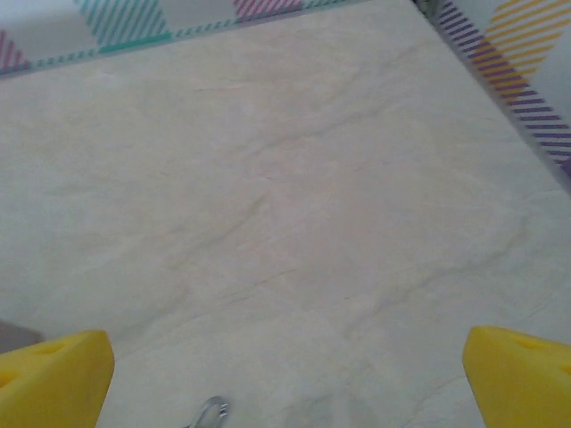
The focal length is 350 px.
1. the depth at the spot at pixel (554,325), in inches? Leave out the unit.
9.2
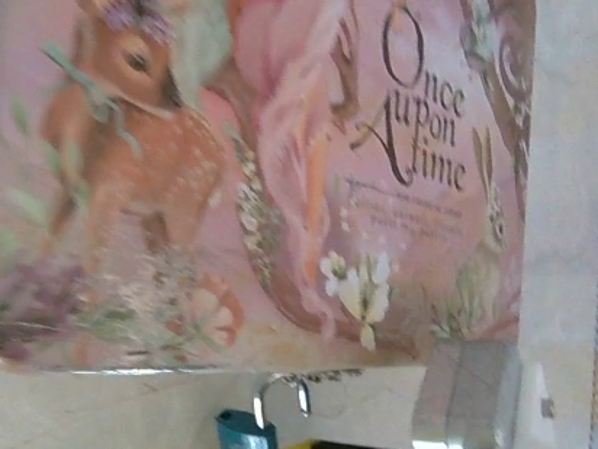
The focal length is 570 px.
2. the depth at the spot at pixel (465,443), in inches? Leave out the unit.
5.7
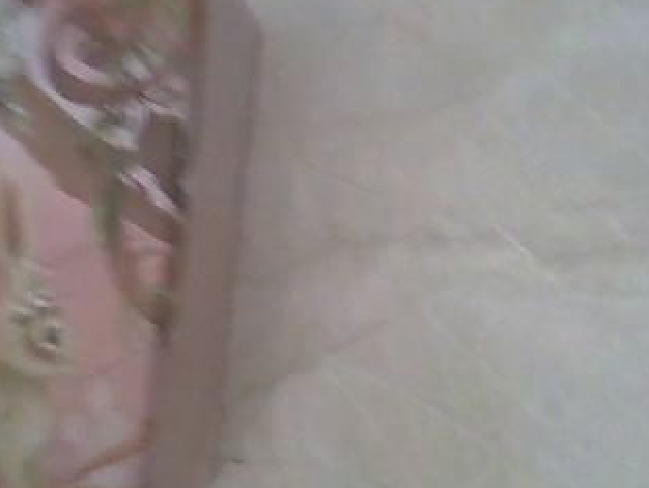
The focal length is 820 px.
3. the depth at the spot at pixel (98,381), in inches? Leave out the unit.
7.7
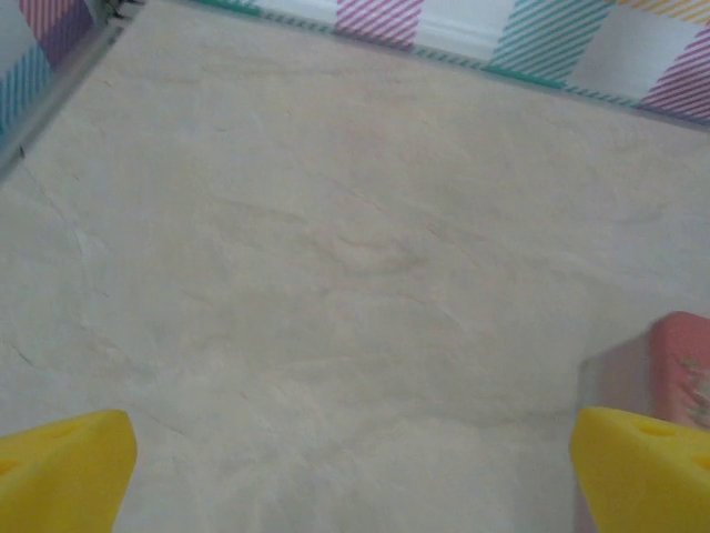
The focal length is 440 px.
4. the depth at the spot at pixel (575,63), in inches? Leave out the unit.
18.2
